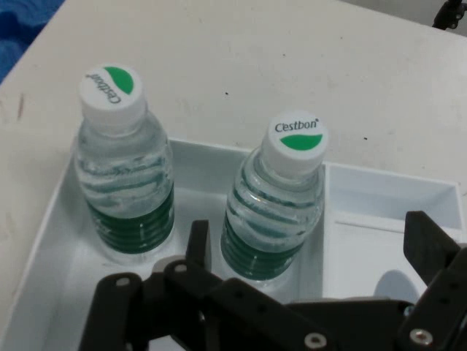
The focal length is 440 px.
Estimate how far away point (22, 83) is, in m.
0.440
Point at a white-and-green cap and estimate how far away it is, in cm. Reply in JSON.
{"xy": [294, 145], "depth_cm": 20.6}
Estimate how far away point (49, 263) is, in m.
0.313
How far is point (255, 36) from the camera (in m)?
0.520
